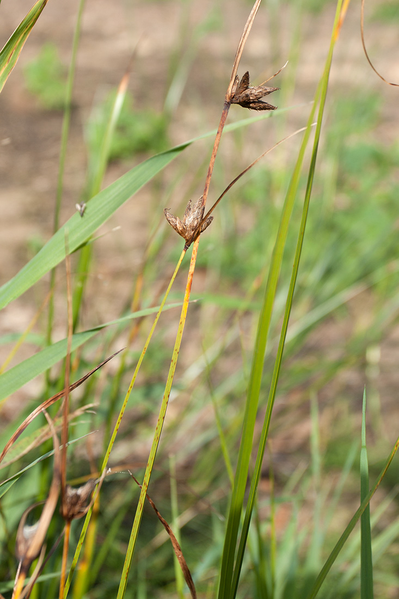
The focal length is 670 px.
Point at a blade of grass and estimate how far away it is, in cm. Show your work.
Location: (94, 188)
Edge pixels: (73, 327), (130, 61)
Apparent size = sqrt((130 - 73)^2 + (327 - 61)^2) = 272 px
Actual size ≈ 13.0 cm
Depth = focal length * actual size / apparent size = 670 * 13.0 / 272 = 32.0 cm
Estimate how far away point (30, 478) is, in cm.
34.1
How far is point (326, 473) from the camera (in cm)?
47.5
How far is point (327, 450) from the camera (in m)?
0.477
